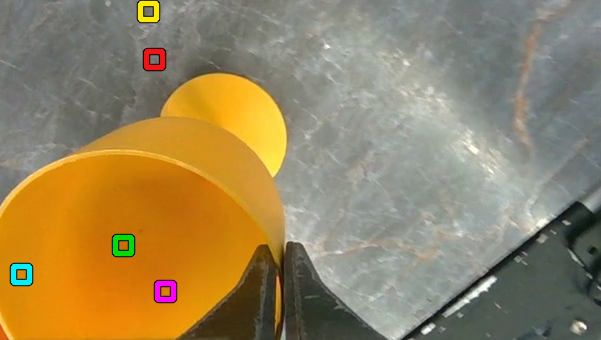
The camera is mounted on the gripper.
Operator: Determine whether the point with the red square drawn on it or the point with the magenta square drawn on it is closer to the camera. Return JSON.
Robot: {"answer": "point with the magenta square drawn on it"}
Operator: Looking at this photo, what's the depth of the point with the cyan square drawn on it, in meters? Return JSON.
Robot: {"answer_m": 0.138}
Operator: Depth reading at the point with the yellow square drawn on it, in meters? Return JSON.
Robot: {"answer_m": 0.281}
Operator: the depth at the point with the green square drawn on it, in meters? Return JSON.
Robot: {"answer_m": 0.168}
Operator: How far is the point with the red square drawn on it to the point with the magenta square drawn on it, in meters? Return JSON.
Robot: {"answer_m": 0.165}
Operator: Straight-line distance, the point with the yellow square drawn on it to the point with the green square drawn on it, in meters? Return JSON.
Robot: {"answer_m": 0.165}
